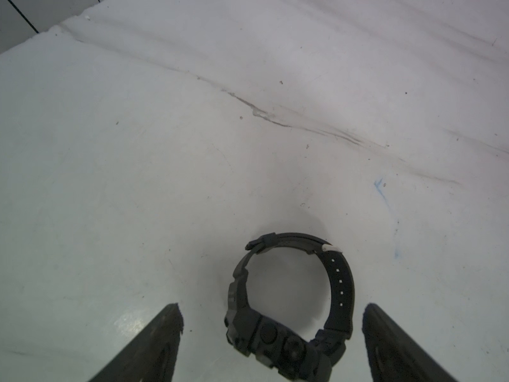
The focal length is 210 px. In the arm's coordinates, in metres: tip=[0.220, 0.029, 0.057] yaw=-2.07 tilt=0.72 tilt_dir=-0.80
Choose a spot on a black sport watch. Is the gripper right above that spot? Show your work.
Black sport watch: pixel (291, 304)
Spot straight below the gripper: (250, 291)
Gap right in the picture ≈ 0.028 m
Gap up in the picture ≈ -0.009 m
Picture right, in the arm's axes = (cos(yaw), sin(yaw)) = (cos(-2.07), sin(-2.07)) = (-0.479, -0.878)
Picture up, in the arm's axes = (-sin(yaw), cos(yaw)) = (0.878, -0.479)
Move = gap right × picture right + gap up × picture up = 0.028 × (-0.479, -0.878) + (-0.009) × (0.878, -0.479) = (-0.021, -0.020) m
Target = tip + move = (0.220, 0.029) + (-0.021, -0.020) = (0.199, 0.009) m
Length of the move = √((-0.021)² + (-0.020)²) = 0.029 m
Lined up (within 0.02 m)? 0.029 ≥ 0.02, so no
